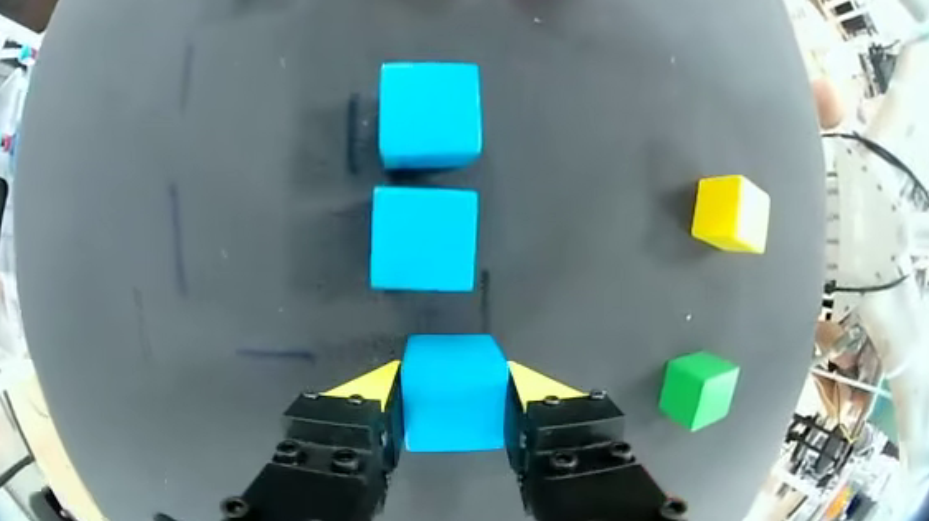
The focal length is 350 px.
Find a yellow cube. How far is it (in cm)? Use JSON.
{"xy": [731, 210], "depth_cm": 11.9}
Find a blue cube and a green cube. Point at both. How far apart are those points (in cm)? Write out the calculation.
Blue cube: at (428, 99), depth ≈ 9.8 cm
Green cube: at (698, 380), depth ≈ 12.2 cm
Offset across the image ≈ 16.3 cm
Depth offset = 12.2 - 9.8 = 2.4 cm
Distance = √(offset across the image² + depth offset²) = √(16.3² + 2.4²) = 16.5 cm
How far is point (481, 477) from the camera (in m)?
0.136
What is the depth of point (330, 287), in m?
0.125
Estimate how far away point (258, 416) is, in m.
0.122
